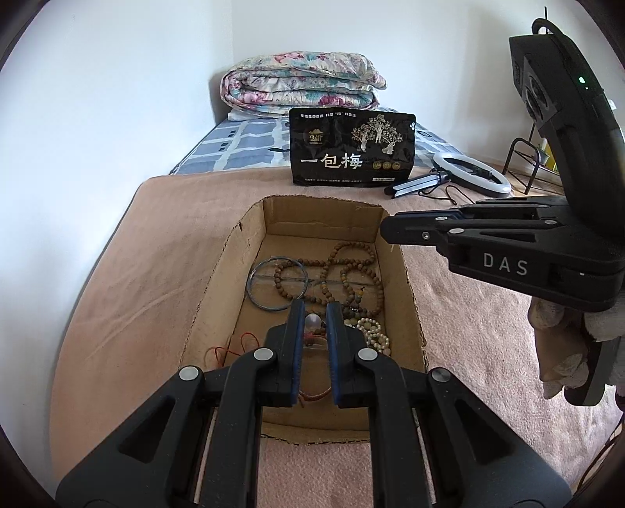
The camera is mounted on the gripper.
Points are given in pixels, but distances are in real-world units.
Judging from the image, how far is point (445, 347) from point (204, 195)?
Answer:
Around 451 millimeters, point to point.
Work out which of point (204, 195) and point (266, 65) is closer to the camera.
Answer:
Point (204, 195) is closest.
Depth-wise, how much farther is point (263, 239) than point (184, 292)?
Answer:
It's 68 millimeters deeper.
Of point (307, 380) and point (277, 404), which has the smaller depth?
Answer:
Point (277, 404), by the look of it.
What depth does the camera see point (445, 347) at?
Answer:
211 millimeters or so.
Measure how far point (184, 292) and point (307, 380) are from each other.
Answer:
They're about 176 millimeters apart.
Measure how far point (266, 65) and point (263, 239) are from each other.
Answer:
857 millimeters or so.
